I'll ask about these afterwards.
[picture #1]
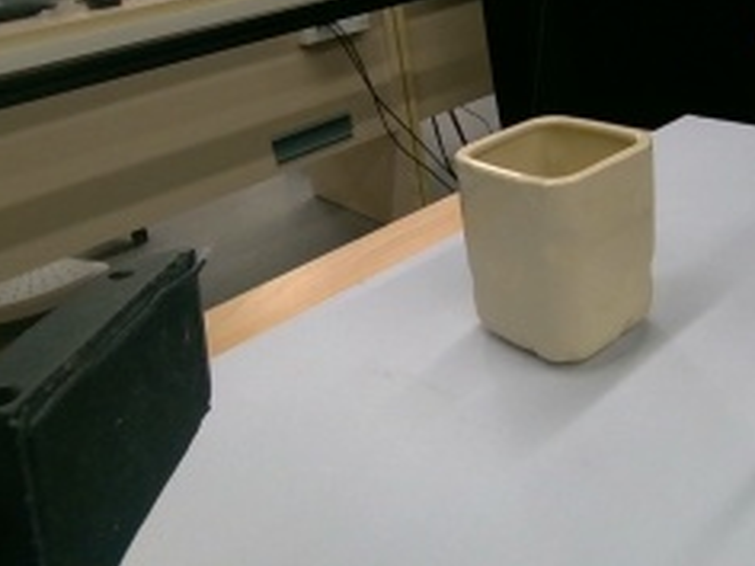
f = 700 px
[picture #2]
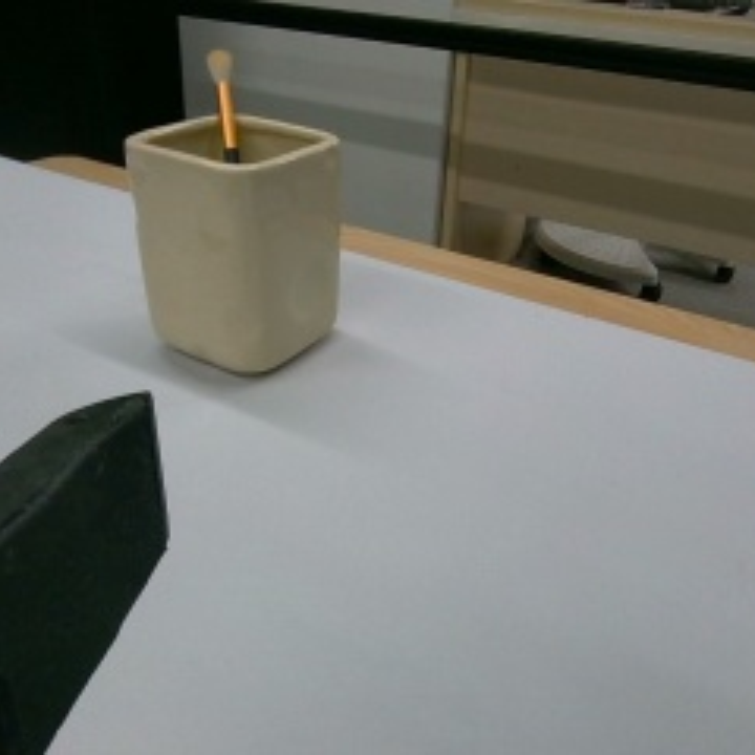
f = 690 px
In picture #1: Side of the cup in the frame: right.
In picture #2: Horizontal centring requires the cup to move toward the right.
